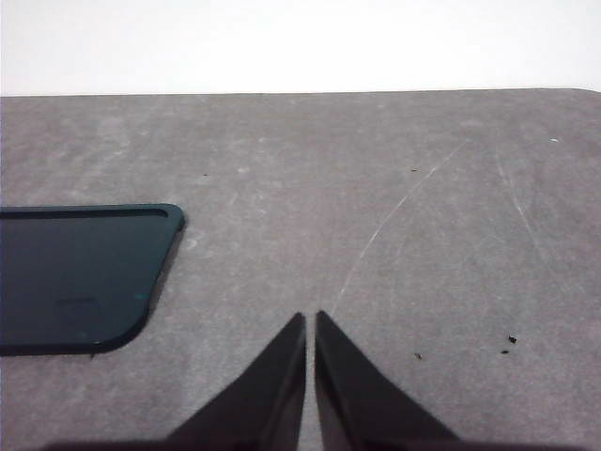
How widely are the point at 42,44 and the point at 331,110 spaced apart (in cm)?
43.3

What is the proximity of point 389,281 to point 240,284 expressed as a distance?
0.352ft

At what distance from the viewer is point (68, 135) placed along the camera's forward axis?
20.93 inches

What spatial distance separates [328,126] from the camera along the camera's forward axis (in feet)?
1.83

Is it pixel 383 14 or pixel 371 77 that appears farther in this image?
pixel 371 77

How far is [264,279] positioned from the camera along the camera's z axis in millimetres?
309

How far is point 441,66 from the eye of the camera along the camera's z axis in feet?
2.16

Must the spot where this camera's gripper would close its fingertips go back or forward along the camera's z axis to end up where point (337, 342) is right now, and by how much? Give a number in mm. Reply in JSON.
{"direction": "back", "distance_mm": 23}

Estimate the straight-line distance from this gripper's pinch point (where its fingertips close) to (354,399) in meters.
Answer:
0.05

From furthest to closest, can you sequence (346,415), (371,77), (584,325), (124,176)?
(371,77), (124,176), (584,325), (346,415)

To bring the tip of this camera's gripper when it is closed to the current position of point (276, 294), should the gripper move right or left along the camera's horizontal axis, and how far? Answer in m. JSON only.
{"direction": "left", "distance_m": 0.023}

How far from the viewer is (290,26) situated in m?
0.62

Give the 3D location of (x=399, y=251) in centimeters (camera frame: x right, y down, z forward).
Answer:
(7.3, 2.2, 33.6)

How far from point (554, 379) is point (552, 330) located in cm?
3.9

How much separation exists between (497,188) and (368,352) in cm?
25.0

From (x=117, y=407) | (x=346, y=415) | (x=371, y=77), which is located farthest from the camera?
(x=371, y=77)

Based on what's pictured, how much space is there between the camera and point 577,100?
645 mm

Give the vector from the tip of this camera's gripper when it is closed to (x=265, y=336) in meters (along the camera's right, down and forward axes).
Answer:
(-0.028, 0.041, 0.141)

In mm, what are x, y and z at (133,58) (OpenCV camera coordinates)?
(-260, -248, 636)

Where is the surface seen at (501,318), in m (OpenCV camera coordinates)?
(0.126, 0.062, 0.276)

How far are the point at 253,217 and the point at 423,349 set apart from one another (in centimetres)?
18.9

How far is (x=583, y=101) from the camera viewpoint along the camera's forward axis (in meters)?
0.64

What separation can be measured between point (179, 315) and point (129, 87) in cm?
50.5

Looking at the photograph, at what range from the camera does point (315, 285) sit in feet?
1.00

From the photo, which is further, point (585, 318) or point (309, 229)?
point (309, 229)

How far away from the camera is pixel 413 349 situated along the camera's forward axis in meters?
0.26
